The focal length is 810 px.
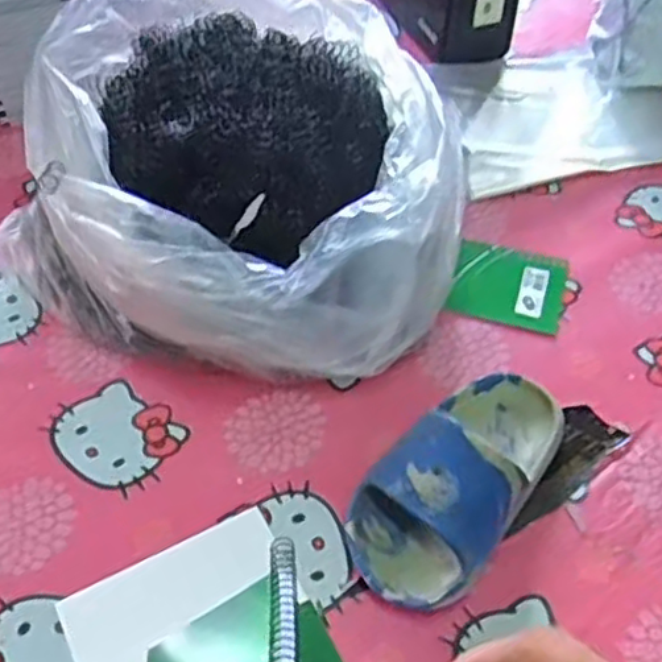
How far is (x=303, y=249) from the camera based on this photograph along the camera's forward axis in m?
0.51

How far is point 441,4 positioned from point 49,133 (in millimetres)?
429

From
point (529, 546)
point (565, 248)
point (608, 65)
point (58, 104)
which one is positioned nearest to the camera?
point (529, 546)

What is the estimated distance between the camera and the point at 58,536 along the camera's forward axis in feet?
1.62

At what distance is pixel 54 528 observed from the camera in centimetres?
49.6

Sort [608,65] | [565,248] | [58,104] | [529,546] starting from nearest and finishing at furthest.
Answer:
[529,546] < [58,104] < [565,248] < [608,65]

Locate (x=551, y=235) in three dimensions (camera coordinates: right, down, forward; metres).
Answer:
(0.183, -0.080, 0.684)

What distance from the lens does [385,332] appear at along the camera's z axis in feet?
1.77

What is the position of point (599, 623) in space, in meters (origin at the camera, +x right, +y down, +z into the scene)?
(0.150, 0.164, 0.465)

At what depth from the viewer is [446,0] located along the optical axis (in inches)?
30.95

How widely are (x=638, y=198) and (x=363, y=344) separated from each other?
0.32 metres

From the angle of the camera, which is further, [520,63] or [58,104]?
[520,63]

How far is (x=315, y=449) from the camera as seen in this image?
537 millimetres

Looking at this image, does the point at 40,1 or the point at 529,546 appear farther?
the point at 40,1

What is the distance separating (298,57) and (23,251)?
10.12 inches

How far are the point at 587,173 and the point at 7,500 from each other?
1.768 ft

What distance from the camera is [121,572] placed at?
0.48 metres

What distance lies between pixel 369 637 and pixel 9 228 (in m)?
0.40

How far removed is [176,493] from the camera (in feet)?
1.68

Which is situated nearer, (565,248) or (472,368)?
(472,368)

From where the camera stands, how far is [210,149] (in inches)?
20.60

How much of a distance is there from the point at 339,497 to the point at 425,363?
0.12 m

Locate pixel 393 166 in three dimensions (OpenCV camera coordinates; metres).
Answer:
(0.043, -0.113, 0.560)
